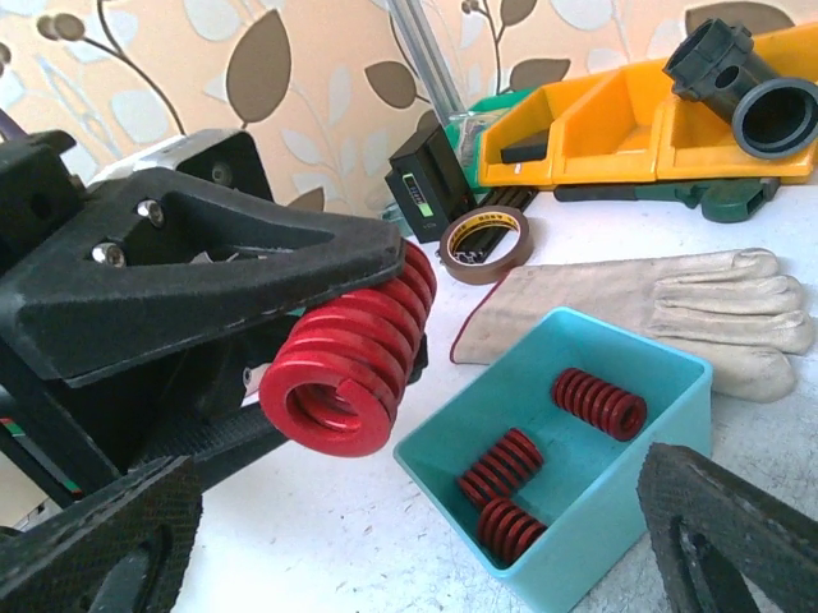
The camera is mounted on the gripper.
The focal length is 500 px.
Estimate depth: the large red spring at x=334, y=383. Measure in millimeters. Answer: 99 mm
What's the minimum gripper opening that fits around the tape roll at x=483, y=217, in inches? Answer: 3.9 in
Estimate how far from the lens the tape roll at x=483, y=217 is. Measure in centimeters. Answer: 56.0 cm
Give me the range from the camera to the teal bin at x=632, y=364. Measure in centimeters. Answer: 29.0 cm
